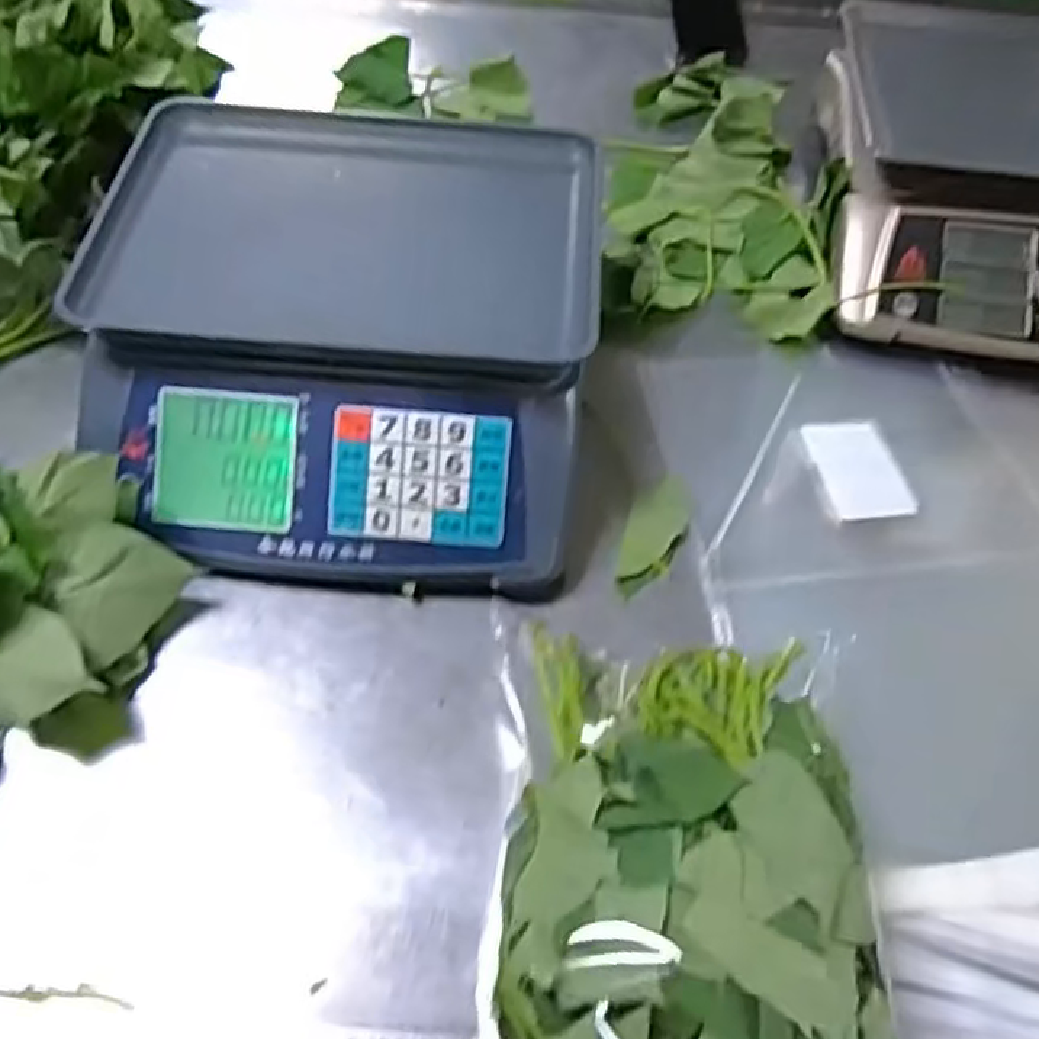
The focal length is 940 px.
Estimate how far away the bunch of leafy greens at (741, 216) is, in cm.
84.6
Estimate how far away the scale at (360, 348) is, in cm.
66.0
